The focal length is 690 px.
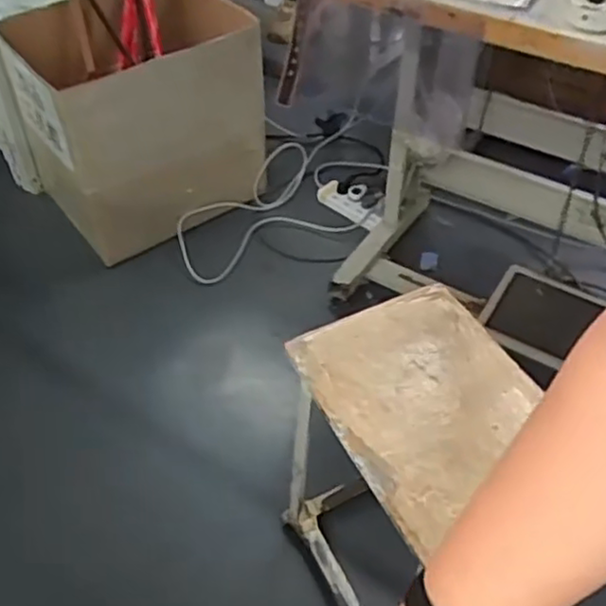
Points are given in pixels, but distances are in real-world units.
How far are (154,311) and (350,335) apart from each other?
0.73m

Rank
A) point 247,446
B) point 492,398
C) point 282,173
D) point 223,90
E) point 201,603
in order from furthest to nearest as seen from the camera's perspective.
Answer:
1. point 282,173
2. point 223,90
3. point 247,446
4. point 201,603
5. point 492,398

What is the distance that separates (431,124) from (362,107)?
69.5 cm

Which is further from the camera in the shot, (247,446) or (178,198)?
(178,198)

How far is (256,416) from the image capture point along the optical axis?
4.584ft

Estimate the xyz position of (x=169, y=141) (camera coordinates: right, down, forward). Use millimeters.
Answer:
(-300, -362, 1520)

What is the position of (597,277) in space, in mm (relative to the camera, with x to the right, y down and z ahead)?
(662, -57, 1583)

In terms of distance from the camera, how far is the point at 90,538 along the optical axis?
1242mm

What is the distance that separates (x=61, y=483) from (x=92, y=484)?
6.1cm

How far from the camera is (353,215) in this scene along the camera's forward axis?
1.73m

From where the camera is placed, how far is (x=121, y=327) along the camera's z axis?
1495mm

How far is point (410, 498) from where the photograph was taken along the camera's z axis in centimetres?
76.2

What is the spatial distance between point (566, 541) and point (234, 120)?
1402 millimetres

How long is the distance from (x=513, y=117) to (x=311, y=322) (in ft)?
2.31

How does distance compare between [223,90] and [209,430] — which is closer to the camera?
[209,430]

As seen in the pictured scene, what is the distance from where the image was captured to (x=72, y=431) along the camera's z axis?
136.3 centimetres

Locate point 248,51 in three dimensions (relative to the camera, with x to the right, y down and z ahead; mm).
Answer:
(-121, -560, 1512)

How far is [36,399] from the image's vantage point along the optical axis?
1.39 meters

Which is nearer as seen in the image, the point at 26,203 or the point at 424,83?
the point at 424,83

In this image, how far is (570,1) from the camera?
927 mm

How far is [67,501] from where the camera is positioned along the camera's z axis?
1276 mm

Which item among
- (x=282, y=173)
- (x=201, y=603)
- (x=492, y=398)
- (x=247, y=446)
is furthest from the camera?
(x=282, y=173)

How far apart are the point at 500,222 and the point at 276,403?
2.391 ft
